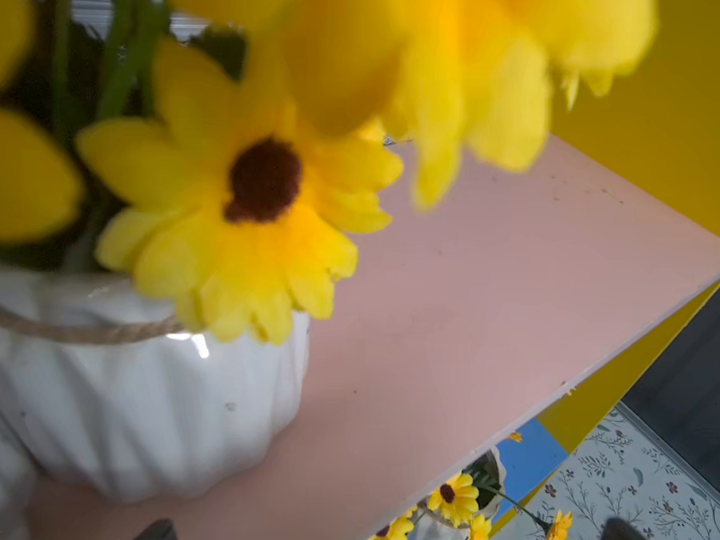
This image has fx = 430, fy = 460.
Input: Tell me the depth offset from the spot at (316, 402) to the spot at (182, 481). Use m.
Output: -0.033
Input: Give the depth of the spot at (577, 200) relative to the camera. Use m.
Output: 0.298
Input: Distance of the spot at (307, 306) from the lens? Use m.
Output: 0.108
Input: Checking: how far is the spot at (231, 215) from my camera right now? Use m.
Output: 0.095
